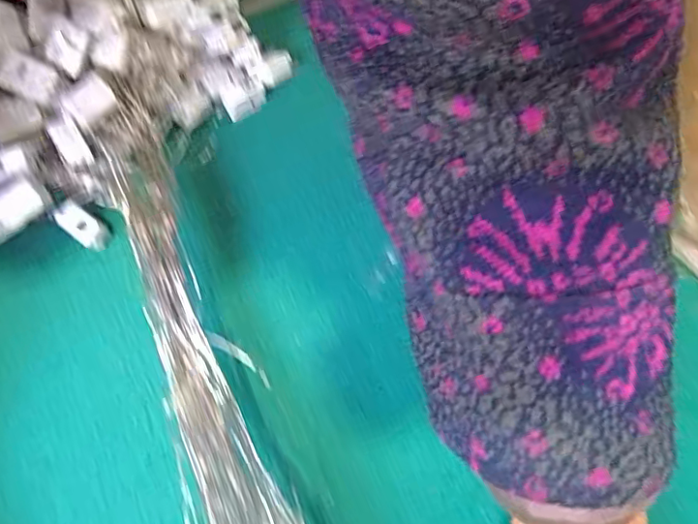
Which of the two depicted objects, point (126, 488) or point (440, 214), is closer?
point (440, 214)

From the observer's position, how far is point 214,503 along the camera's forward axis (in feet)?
0.799

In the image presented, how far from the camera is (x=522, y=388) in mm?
191

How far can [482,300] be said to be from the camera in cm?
18.9

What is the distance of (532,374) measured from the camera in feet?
0.617

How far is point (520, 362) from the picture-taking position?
0.617 feet

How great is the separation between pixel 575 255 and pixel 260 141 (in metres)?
0.233

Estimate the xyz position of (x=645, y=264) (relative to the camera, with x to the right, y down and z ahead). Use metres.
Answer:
(0.094, 0.001, 0.182)

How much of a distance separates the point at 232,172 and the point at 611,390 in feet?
0.813

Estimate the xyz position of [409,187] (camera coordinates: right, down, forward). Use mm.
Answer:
(22, -27, 197)

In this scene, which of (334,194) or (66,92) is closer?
(66,92)

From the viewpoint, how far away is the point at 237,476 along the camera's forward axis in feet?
0.818

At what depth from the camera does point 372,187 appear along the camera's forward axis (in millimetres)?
218

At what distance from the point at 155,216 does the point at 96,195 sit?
0.052 m

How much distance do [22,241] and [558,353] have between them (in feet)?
0.981

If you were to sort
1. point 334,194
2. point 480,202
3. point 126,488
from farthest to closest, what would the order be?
point 334,194 → point 126,488 → point 480,202

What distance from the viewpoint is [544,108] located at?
0.537ft

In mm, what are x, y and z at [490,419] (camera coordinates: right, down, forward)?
(50, 56, 202)

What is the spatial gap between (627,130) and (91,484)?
0.284 metres

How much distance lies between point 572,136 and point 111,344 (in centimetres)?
25.6

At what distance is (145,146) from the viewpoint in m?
0.320

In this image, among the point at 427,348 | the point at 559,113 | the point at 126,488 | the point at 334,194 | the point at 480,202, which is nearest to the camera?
the point at 559,113

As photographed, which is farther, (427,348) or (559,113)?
(427,348)
